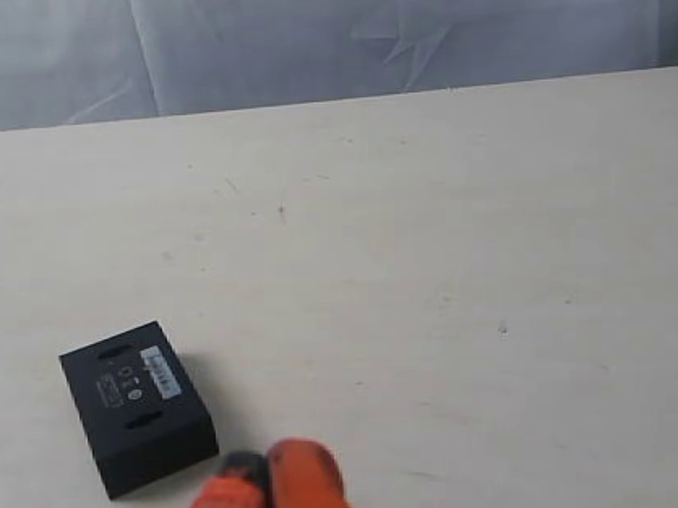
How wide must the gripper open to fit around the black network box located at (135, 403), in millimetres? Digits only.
53
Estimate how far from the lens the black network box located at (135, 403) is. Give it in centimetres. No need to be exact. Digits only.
37
